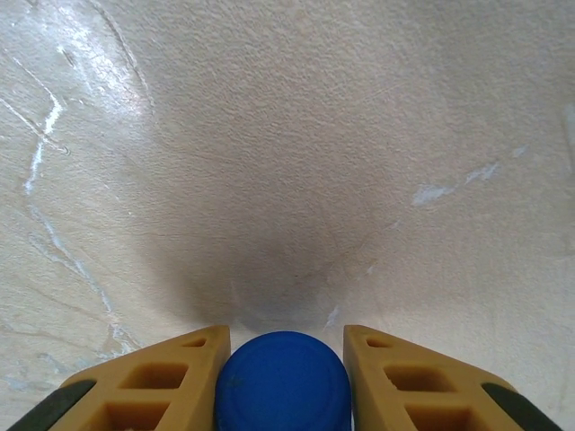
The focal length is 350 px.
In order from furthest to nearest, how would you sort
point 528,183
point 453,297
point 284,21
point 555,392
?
point 555,392
point 453,297
point 528,183
point 284,21

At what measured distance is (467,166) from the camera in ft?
0.248

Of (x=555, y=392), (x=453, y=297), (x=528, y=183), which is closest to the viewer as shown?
(x=528, y=183)

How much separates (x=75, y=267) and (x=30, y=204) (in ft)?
0.060

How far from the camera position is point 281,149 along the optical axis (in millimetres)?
71

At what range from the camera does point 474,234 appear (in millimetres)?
87

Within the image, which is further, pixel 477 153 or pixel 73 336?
pixel 73 336

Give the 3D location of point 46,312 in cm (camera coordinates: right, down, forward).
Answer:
(-6.3, 2.6, 9.3)

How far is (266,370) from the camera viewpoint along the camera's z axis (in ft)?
0.252

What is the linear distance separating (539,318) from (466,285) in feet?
0.104

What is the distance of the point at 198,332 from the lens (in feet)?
0.277

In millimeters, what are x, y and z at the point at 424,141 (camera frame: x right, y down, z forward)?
(28, -15, 72)

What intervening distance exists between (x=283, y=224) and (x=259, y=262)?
13mm

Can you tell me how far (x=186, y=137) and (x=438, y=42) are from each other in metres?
0.049

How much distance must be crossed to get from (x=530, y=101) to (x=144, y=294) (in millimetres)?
97

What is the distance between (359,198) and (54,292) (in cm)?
7.9

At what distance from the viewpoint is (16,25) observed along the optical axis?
5.6cm

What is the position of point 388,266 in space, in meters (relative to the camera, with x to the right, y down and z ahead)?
(0.026, 0.014, 0.091)

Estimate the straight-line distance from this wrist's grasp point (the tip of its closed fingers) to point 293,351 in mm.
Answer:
14

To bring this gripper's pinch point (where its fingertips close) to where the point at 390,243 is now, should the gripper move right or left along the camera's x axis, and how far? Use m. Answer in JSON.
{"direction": "right", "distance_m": 0.025}

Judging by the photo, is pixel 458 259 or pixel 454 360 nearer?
pixel 454 360

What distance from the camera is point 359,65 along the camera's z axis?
0.063 m

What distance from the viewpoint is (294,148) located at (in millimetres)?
71

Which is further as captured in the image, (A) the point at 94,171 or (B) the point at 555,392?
(B) the point at 555,392

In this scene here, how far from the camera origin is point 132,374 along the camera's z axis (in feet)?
0.220

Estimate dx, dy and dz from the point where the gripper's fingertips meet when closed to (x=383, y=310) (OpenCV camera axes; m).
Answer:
(0.027, -0.006, 0.007)

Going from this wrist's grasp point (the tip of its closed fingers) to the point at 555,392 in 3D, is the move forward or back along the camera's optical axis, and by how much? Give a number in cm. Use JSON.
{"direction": "forward", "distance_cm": 4.0}
